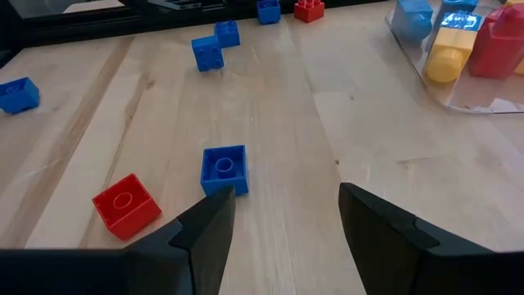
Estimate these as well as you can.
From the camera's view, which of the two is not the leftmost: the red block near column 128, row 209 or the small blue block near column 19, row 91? The red block
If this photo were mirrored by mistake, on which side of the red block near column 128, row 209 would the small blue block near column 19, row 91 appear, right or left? Right
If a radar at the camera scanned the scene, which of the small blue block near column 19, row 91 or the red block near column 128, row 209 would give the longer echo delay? The small blue block
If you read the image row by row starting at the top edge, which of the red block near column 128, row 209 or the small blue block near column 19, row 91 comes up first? The small blue block
